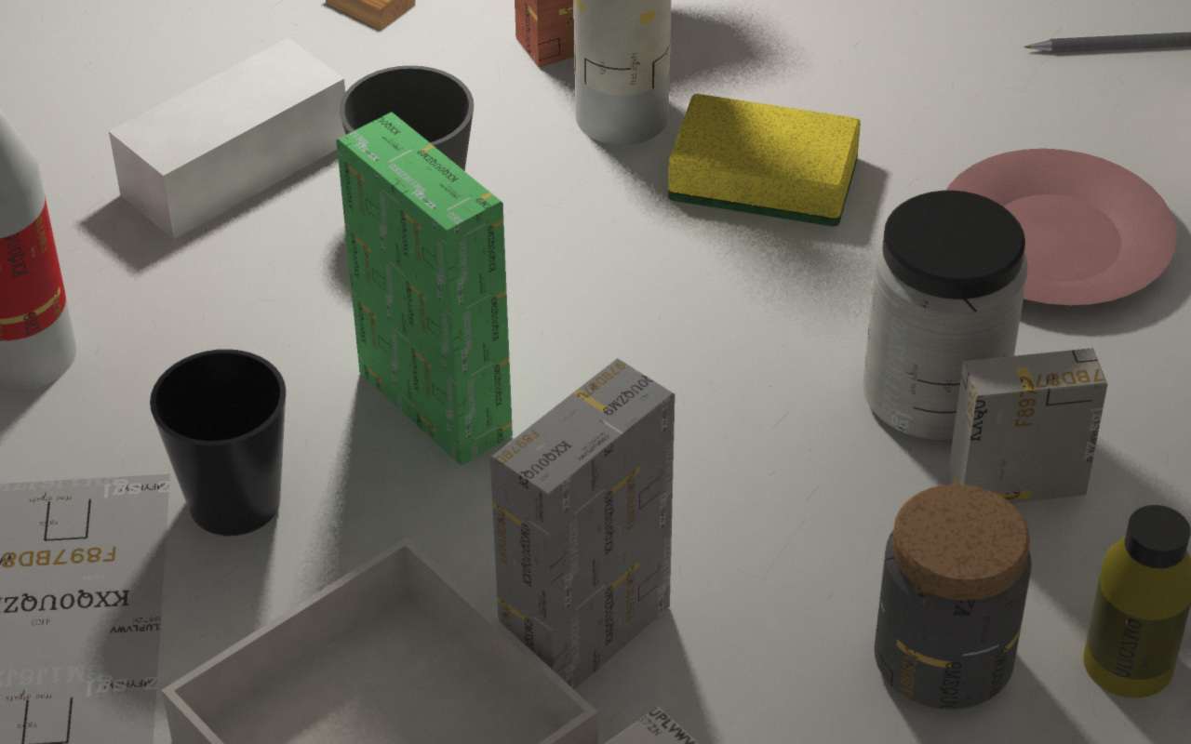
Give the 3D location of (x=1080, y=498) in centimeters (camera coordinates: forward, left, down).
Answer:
(137.4, -26.6, 6.9)

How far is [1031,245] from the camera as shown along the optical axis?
1.515 meters

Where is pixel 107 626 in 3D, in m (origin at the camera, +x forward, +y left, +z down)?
(1.313, 0.255, 0.133)

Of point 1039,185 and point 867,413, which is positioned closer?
point 867,413

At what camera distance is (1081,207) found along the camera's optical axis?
1540 millimetres

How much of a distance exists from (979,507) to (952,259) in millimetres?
158

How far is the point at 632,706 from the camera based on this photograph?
4.180ft

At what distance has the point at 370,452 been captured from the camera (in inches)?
55.17

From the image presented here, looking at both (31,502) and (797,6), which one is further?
(797,6)

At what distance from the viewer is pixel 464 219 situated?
127.7 centimetres

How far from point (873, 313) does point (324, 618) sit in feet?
1.129

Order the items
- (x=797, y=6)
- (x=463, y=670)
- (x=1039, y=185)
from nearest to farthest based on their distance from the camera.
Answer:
1. (x=463, y=670)
2. (x=1039, y=185)
3. (x=797, y=6)

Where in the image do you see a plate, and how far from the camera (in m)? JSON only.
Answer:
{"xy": [1078, 222], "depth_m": 1.530}

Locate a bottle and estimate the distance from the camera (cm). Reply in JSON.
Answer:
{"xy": [1141, 605], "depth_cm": 122.7}

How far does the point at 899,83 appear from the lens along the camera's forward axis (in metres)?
1.634

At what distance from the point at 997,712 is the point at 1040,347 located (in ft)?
0.889

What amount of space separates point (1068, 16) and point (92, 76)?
0.650 m

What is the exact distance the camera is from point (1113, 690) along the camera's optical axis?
1277 millimetres

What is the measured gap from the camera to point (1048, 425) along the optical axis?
4.365 ft
